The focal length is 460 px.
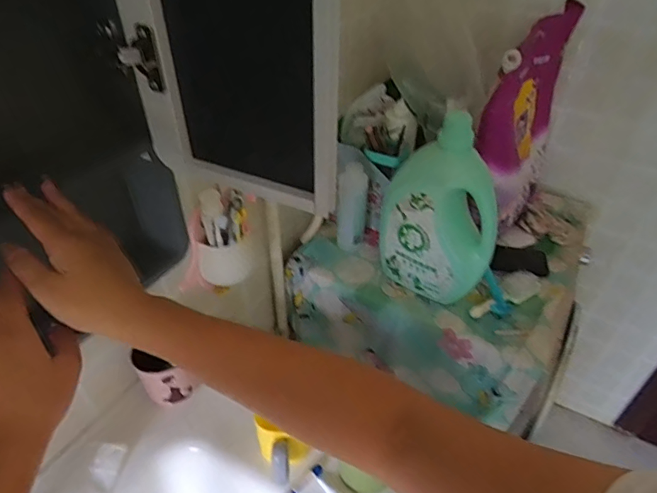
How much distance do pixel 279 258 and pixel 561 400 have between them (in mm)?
1248

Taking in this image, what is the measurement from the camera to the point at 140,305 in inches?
14.41

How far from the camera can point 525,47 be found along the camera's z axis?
93.1 cm

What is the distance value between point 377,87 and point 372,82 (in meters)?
0.035

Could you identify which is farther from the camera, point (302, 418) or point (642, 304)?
point (642, 304)

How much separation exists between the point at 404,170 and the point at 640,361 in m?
1.096

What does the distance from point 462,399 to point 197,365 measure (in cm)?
73.8

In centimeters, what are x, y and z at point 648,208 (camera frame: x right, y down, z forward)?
(80.5, -9.6, 114.7)

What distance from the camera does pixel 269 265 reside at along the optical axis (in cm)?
100.7

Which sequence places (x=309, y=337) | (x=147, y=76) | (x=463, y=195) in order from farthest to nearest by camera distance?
(x=309, y=337), (x=463, y=195), (x=147, y=76)

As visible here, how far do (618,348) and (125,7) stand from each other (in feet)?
5.044

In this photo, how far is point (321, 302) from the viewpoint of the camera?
1027 millimetres

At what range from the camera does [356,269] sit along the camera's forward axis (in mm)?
1047

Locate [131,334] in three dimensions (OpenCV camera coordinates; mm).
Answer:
(-154, 69, 355)

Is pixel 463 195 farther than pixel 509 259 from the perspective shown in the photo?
No

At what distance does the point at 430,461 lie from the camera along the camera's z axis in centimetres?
30.9

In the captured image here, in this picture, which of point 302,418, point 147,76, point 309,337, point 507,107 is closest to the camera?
point 302,418

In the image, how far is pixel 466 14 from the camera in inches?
43.92

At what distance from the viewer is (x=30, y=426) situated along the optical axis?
0.323 m

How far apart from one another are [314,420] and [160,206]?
36.7cm

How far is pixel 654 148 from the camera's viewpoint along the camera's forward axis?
1.051 m

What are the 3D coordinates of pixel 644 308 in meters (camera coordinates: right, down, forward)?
(0.885, 0.174, 1.278)

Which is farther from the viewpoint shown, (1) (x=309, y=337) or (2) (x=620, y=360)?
(2) (x=620, y=360)
